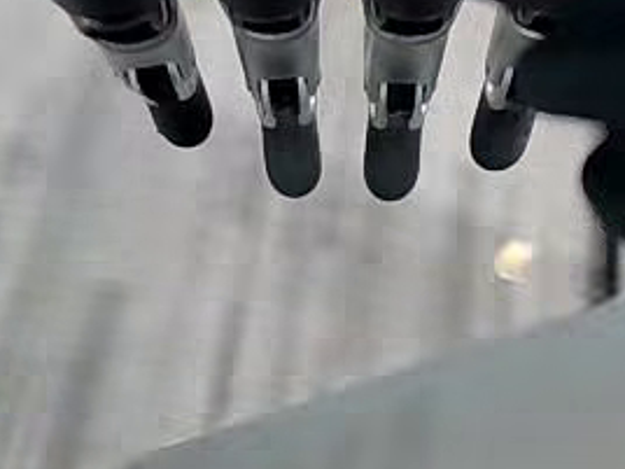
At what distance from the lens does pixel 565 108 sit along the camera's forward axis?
0.215ft

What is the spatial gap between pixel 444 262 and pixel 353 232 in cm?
11.9

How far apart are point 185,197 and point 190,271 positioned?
7.0 cm

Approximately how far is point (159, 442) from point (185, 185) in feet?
0.748

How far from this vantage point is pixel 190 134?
0.187 metres

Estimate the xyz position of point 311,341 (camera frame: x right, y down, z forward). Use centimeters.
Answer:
(0.0, 10.3, 69.0)

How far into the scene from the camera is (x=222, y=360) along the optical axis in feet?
2.108

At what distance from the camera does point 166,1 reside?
0.369 feet

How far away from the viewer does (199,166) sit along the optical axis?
687 mm

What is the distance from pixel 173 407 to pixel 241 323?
0.096m

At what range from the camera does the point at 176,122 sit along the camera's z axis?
176mm

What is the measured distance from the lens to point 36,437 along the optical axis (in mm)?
558

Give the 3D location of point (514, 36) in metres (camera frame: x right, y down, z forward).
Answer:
(0.033, -0.032, 0.118)

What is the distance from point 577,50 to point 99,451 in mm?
576

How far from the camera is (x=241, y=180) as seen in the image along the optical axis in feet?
2.305

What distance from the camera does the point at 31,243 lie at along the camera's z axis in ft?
1.968

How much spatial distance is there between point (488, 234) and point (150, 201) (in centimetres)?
39.4

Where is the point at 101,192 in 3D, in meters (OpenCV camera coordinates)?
(-0.178, -0.035, 0.638)
